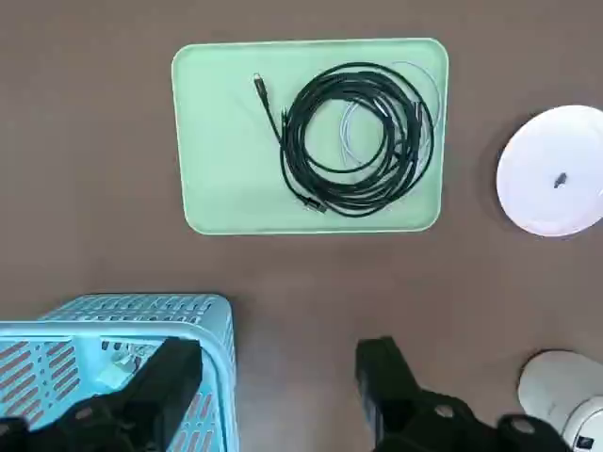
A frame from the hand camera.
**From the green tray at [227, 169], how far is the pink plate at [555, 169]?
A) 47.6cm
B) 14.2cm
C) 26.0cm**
A)

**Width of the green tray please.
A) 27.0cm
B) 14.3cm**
A)

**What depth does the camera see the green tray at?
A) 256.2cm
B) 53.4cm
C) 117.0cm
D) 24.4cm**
B)

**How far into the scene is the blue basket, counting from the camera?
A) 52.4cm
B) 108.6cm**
A)

